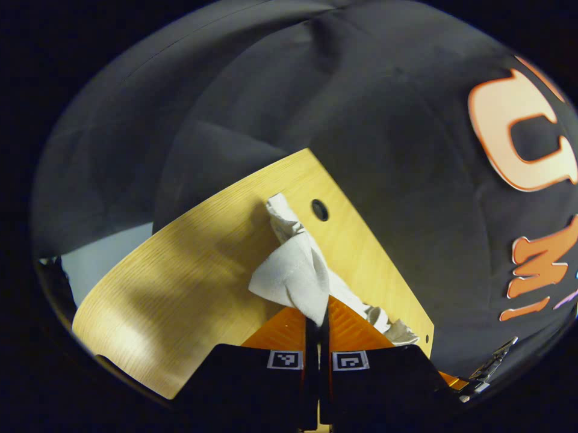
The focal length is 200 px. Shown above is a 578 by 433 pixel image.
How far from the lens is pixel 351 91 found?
0.260 metres

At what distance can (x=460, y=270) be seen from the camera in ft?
1.129

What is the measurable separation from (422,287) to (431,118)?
54.7 cm

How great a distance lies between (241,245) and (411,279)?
20.27 inches

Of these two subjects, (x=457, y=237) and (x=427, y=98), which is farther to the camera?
(x=457, y=237)

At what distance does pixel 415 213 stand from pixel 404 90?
287 mm

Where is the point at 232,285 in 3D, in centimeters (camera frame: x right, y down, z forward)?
(-7.5, 9.9, 22.7)

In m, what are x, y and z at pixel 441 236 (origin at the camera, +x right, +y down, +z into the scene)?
(0.340, 0.051, 0.334)

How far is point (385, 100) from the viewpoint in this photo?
9.56 inches

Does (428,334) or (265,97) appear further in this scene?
(428,334)

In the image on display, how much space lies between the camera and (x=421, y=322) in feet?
1.684

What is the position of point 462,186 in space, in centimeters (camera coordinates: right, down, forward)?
(32.1, -6.8, 24.8)

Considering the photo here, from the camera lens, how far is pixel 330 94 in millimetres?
280

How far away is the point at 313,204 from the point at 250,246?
18.8 centimetres

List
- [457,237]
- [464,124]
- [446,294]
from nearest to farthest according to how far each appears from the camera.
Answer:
[464,124], [457,237], [446,294]

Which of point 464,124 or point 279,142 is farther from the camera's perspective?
point 279,142

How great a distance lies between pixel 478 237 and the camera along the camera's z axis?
27.1 cm

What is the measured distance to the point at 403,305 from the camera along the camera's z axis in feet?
1.549

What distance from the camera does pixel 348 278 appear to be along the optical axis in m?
0.376

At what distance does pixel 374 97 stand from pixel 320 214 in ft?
0.945

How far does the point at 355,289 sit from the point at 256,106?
50.0 centimetres

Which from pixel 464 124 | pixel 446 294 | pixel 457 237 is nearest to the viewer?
pixel 464 124

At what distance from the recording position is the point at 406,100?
8.67 inches
